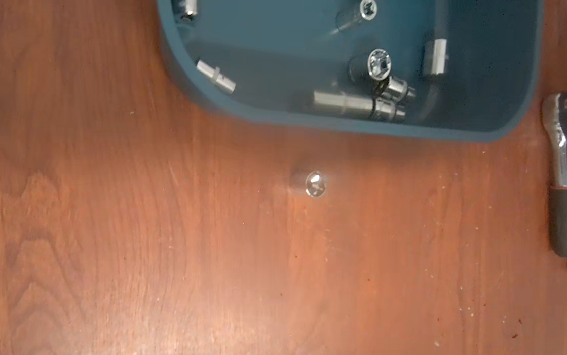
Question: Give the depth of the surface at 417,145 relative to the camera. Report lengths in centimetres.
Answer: About 29.9 centimetres

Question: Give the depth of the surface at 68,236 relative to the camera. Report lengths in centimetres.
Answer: About 17.7 centimetres

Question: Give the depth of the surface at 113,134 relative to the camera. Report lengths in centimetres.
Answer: About 18.6 centimetres

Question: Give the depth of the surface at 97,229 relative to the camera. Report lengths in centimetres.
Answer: About 18.4 centimetres

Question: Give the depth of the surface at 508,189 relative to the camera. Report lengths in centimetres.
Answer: About 35.6 centimetres

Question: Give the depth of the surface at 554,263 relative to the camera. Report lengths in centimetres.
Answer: About 39.6 centimetres

